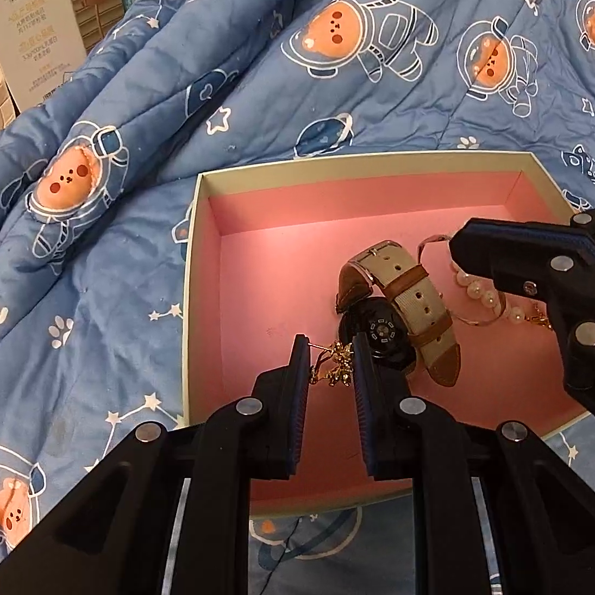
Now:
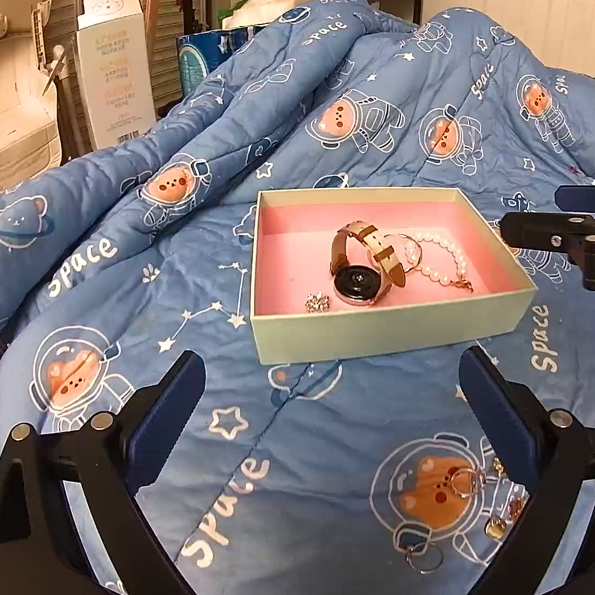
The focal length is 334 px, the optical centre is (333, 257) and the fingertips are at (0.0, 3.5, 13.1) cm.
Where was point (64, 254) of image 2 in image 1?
out of view
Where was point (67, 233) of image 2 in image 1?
out of view
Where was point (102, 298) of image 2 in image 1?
[5, 392]
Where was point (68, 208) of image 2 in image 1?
out of view
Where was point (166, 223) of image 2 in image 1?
[71, 241]
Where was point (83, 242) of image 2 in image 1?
out of view
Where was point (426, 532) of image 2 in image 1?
out of view
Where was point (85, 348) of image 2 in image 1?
[7, 475]
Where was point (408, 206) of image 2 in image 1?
[453, 179]
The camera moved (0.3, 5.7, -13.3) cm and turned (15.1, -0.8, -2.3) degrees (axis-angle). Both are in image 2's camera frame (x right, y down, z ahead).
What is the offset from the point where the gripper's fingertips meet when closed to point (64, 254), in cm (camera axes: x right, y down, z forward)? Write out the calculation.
Same point in image 1: out of view, so can't triangulate
Estimated depth ≈ 21.8 cm
Right of the camera ≈ -23.1 cm
Down from the camera ≈ -0.3 cm
Offset = (right, down, depth) - fingertips = (-23.1, -0.3, 21.8) - (0.0, 3.5, 13.1) = (-23.1, -3.8, 8.7) cm
Between the fingers? no
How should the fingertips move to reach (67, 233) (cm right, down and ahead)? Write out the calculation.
Same point in image 1: out of view, so can't triangulate
Estimated depth ≈ 21.3 cm
Right of the camera ≈ -22.3 cm
Down from the camera ≈ -1.9 cm
Offset = (right, down, depth) - fingertips = (-22.3, -1.9, 21.3) - (0.0, 3.5, 13.1) = (-22.3, -5.4, 8.2) cm
Between the fingers? no
